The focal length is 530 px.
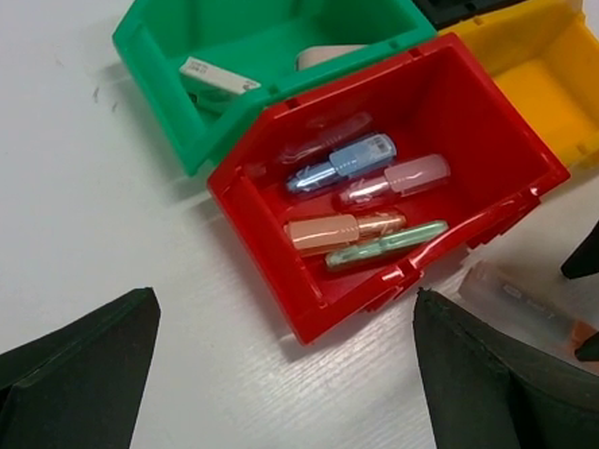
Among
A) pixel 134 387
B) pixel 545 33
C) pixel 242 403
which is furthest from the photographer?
pixel 545 33

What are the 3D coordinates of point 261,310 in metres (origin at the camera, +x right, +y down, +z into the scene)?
(-0.024, 0.054, 0.328)

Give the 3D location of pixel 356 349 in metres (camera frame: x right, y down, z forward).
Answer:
(0.036, 0.078, 0.327)

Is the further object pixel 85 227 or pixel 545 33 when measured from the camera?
pixel 545 33

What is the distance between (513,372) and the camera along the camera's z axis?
3.34 inches

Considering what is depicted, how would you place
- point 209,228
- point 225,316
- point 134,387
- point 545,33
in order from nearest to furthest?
1. point 134,387
2. point 225,316
3. point 209,228
4. point 545,33

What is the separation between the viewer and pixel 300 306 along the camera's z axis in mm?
297

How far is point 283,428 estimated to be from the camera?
0.987 ft

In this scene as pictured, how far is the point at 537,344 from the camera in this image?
1.151 ft

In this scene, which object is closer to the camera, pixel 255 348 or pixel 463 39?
pixel 255 348

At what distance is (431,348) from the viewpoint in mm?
131

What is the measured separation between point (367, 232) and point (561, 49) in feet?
0.833

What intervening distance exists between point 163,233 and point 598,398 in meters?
0.299

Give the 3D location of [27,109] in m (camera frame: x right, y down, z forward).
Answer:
(-0.186, -0.078, 0.362)

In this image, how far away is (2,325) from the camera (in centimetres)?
30.0

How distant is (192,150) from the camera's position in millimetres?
326

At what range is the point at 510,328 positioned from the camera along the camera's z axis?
352mm

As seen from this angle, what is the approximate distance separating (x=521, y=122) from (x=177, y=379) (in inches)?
10.04

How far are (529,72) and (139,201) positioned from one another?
34.0cm

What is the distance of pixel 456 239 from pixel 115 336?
0.207 meters

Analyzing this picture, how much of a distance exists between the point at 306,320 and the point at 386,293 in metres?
0.048

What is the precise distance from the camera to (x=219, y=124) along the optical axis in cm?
31.3

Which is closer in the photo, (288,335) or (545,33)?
(288,335)
